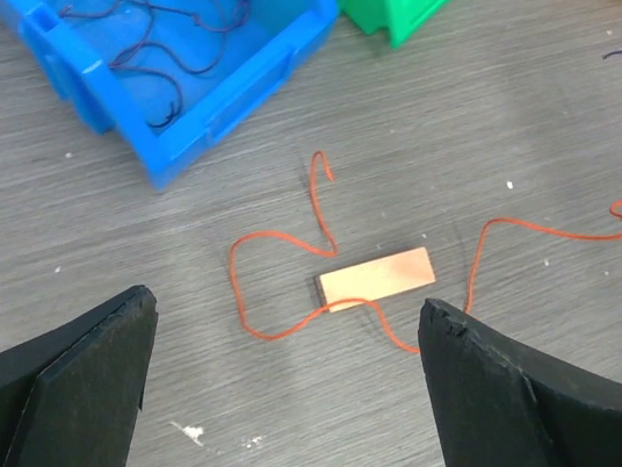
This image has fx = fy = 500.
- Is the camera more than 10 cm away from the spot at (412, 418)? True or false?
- true
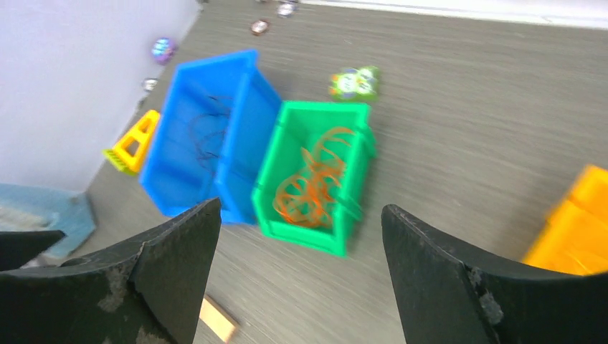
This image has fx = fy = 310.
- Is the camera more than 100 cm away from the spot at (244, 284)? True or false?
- false
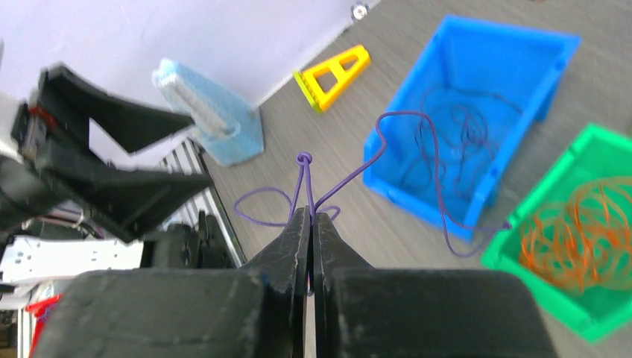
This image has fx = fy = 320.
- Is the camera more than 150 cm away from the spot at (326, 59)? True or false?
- false
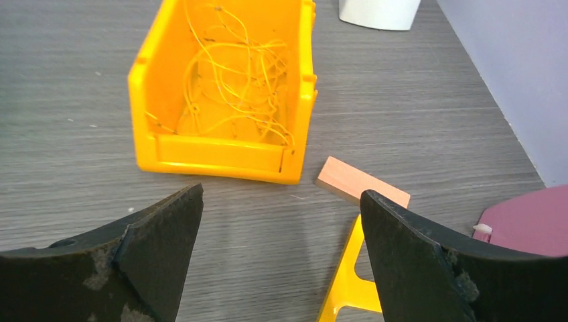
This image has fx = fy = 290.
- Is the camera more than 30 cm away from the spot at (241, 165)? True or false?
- false
